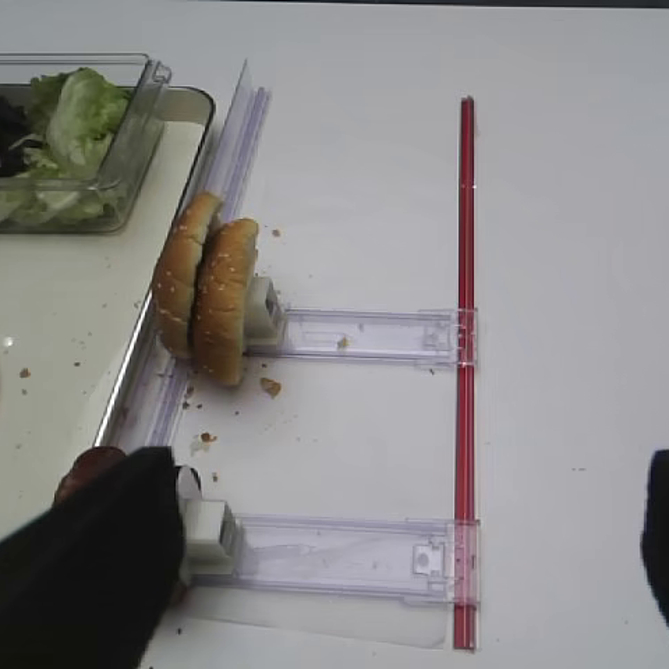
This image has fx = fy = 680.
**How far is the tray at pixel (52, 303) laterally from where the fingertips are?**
left: 8.6in

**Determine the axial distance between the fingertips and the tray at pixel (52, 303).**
11.7in

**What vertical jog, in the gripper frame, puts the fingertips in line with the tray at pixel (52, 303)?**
down: 2.9in

